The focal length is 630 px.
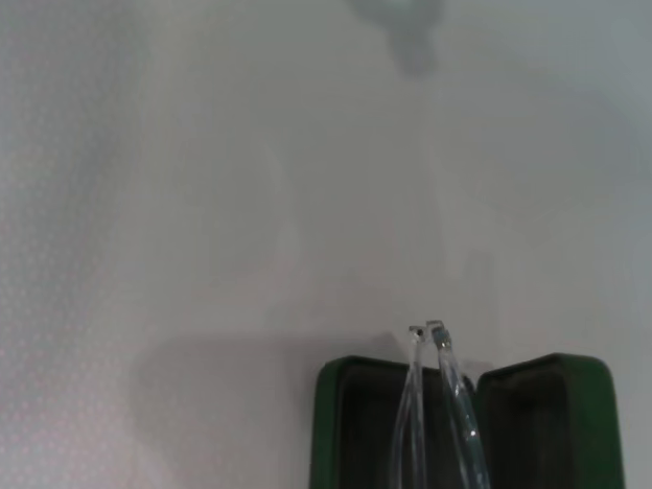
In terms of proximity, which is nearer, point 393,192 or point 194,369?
point 194,369

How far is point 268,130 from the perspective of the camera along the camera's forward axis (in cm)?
24.7

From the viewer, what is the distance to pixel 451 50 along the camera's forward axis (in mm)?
326

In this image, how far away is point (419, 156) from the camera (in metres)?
0.289

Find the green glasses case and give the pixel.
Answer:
[346, 434]

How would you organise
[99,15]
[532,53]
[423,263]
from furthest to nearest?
[532,53], [423,263], [99,15]

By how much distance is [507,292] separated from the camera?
0.291 meters

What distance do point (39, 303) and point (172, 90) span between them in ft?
0.293

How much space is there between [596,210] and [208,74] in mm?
224

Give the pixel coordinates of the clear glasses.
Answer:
[464,424]

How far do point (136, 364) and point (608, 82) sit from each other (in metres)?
0.335

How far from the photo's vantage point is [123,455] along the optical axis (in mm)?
186

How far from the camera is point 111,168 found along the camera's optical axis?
8.24 inches

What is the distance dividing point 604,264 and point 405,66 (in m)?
0.149

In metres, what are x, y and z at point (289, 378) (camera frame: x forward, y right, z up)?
(0.221, -0.013, -0.047)

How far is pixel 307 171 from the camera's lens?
25.1cm

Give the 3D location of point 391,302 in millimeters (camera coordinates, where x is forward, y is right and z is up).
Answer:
(254, 26, -23)

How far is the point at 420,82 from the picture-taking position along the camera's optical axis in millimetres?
307

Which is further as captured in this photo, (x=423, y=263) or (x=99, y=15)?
(x=423, y=263)
